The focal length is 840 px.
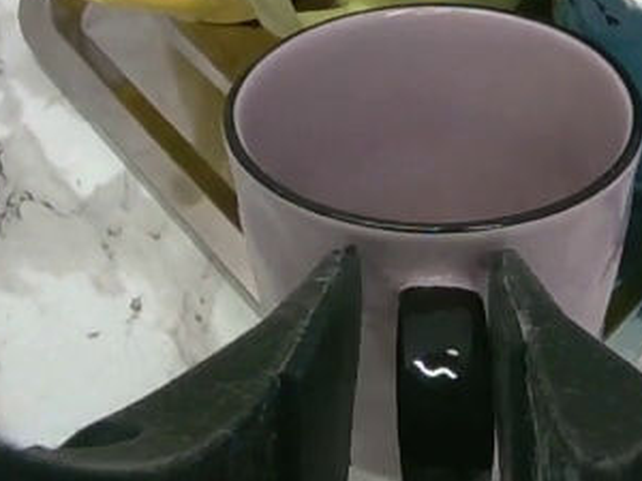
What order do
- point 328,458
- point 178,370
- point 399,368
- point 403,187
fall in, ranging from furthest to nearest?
point 178,370 > point 403,187 > point 399,368 > point 328,458

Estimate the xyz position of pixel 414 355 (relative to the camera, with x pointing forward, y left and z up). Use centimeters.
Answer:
(13.4, -1.5, -1.8)

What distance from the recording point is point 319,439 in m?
0.105

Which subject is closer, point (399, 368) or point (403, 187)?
point (399, 368)

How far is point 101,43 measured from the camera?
0.321 m

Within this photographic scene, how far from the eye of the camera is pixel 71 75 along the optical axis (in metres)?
0.312

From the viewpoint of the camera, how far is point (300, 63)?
0.195 meters

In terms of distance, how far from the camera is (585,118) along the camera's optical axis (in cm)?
18.1

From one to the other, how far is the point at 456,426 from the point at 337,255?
34 mm

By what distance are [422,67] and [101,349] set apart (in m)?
0.134

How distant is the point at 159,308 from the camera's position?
10.71 inches

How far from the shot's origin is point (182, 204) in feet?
0.928

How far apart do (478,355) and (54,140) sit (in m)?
0.215

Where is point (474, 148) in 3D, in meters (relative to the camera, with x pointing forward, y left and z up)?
(0.208, -0.039, 0.023)

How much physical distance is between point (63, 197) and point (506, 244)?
189 mm

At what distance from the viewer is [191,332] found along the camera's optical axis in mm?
266

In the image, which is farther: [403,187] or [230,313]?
[230,313]

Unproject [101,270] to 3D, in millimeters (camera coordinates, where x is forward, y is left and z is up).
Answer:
(281, 68, -9)

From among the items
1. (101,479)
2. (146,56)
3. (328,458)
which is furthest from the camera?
(146,56)

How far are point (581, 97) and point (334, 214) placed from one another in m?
0.070

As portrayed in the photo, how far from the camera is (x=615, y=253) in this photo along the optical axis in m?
0.171

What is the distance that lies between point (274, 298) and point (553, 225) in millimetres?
60
